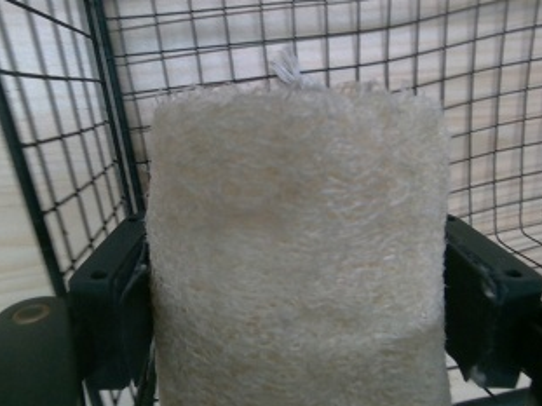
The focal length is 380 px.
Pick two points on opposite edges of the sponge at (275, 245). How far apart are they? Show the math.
Actual span ≈ 5.5 cm
Endpoints: (150, 246), (443, 244)
Span in the image = √((443 − 150)² + (246 − 244)²) = 293 px
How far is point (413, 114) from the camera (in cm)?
6.3
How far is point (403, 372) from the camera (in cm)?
6.7
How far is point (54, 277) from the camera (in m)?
0.068
